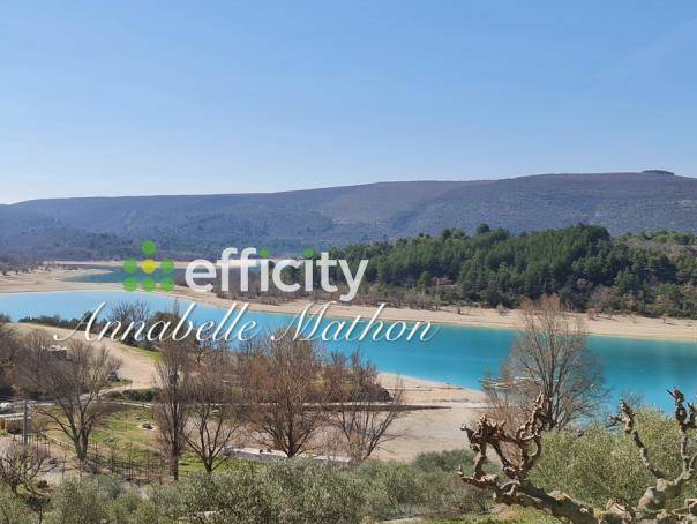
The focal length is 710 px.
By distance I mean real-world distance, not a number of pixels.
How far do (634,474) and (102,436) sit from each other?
30.8 m

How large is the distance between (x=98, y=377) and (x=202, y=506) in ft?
101

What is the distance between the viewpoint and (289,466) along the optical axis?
1290 centimetres

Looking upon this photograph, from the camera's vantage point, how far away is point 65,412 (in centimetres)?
3501

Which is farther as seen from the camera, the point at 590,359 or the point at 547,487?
the point at 590,359

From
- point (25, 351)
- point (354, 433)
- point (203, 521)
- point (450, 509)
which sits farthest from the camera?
point (25, 351)

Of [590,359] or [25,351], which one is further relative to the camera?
[25,351]

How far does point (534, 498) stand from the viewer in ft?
14.9

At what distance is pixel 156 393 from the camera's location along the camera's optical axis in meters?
38.1

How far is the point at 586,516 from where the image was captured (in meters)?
4.53

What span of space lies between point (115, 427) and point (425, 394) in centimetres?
2237

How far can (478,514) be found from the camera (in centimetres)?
2262

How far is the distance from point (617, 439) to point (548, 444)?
60.3 inches

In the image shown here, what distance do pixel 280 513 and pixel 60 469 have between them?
22860 millimetres

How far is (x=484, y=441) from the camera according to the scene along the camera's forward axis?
180 inches

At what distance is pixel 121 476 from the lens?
29.4 metres

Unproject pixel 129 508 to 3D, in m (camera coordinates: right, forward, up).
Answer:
(-6.17, 19.02, -6.98)

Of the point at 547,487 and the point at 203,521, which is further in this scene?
the point at 547,487

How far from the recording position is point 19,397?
1760 inches

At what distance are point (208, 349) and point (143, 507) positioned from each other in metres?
24.2

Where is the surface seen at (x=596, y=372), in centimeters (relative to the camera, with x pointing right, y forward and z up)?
(1254, 3858, -580)

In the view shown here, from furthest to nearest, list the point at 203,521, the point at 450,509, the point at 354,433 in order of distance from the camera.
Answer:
the point at 354,433 → the point at 450,509 → the point at 203,521

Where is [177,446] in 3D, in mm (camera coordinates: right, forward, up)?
(-7463, 29712, -8034)
